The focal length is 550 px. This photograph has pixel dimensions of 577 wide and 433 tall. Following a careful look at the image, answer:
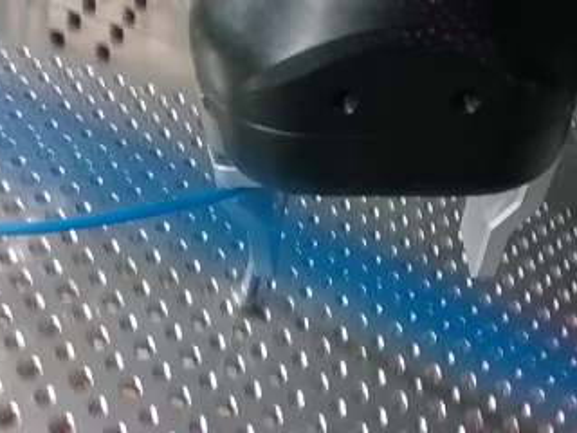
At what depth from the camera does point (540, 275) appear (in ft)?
1.146

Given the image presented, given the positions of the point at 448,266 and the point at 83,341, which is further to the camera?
the point at 448,266

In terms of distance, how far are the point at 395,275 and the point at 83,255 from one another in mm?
166

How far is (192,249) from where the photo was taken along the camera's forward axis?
0.290 metres

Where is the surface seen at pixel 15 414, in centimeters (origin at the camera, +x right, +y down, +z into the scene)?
(-10.2, 7.4, 21.4)

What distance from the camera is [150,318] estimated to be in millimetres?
256

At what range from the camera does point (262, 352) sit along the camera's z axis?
0.844ft

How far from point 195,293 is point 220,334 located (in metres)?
0.026

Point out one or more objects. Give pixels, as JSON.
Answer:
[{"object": "blue cable", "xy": [96, 219]}]

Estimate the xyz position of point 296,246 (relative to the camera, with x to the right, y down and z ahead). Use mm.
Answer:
(5, 17, 311)

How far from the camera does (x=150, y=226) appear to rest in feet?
0.966

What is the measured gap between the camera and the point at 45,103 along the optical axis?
13.44 inches

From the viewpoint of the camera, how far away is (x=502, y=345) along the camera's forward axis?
299 millimetres

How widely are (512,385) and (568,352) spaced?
53 mm

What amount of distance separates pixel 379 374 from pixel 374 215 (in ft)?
0.381

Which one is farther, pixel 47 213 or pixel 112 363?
pixel 47 213

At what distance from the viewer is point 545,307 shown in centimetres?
32.8

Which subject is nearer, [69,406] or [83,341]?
[69,406]
